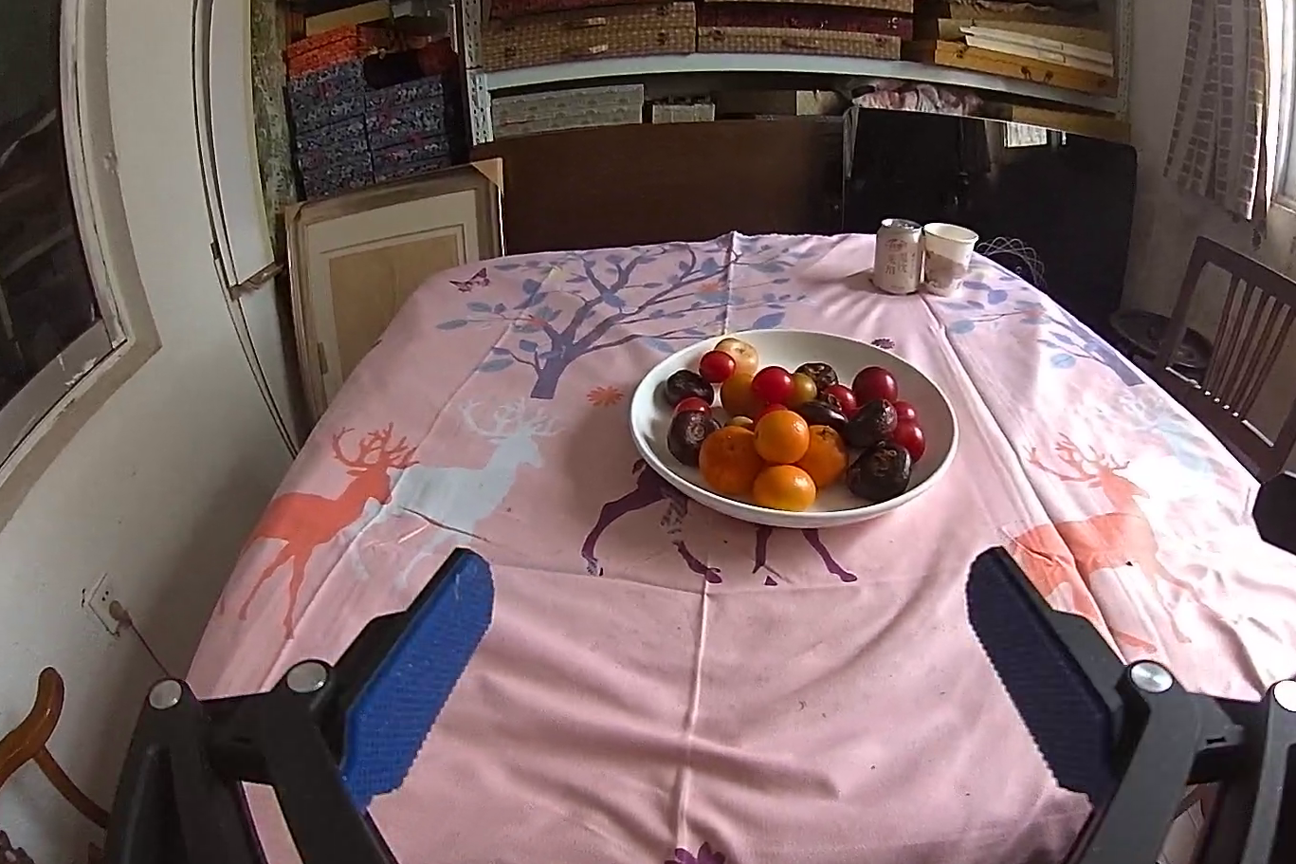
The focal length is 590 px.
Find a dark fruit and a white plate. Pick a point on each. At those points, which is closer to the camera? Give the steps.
Dark fruit: pixel (881, 472), depth ≈ 38.8 cm
White plate: pixel (786, 348), depth ≈ 56.2 cm
Comparison: 38.8 < 56.2
Closer: dark fruit
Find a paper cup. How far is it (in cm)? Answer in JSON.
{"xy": [944, 246], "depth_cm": 70.6}
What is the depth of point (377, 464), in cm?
43.0
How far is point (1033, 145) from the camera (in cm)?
133.9
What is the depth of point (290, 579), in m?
0.307
